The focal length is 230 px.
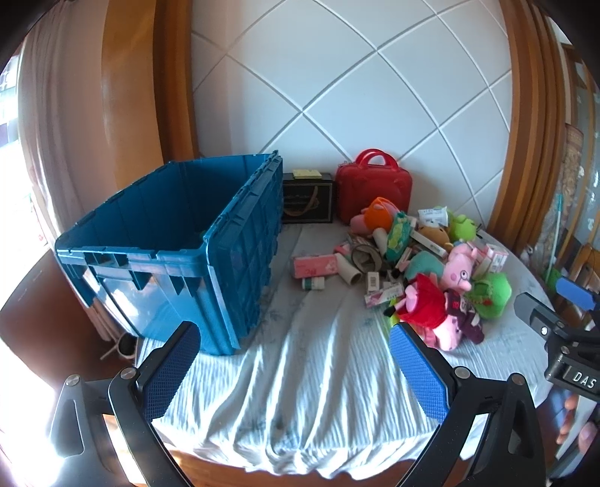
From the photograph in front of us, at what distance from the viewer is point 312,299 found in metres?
0.579

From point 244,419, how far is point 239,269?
0.277 meters

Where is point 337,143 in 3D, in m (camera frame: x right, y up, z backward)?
(0.169, 0.452, -0.848)

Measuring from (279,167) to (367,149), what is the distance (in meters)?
0.451

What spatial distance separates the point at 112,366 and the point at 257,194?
152.9 cm

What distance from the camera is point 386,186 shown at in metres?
0.775

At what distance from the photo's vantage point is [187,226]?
811 millimetres

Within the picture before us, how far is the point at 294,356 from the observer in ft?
1.477

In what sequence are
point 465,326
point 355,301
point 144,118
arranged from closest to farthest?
point 465,326, point 355,301, point 144,118

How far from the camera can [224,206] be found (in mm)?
806

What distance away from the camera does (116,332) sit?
1127 millimetres

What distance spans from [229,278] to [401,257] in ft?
1.644

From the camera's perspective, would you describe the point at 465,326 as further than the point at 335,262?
No

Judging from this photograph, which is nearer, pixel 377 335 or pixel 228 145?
pixel 377 335

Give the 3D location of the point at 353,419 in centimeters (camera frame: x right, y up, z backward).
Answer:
(10.5, -29.5, -33.1)

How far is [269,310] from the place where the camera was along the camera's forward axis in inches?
21.58

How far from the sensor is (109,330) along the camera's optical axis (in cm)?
109.9
